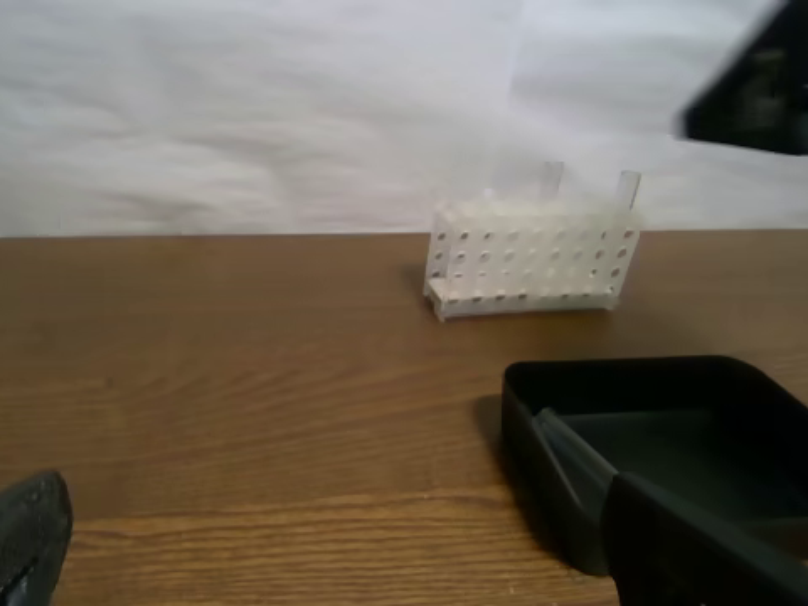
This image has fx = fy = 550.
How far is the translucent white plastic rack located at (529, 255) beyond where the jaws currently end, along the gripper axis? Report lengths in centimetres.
Around 37.8 cm forward.
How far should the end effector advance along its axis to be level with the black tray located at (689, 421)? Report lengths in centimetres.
About 24.0 cm along the axis.
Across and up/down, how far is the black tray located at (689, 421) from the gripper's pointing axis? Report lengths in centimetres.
The alignment correction needed for the black tray located at (689, 421) in the gripper's frame is 24.4 cm to the right and 16.7 cm down.
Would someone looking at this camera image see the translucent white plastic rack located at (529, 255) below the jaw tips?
No.
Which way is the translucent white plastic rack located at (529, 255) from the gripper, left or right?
Pretty sure it's right.
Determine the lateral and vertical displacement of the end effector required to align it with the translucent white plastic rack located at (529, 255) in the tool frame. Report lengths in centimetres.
You'd move 16.1 cm to the right and 9.7 cm down.
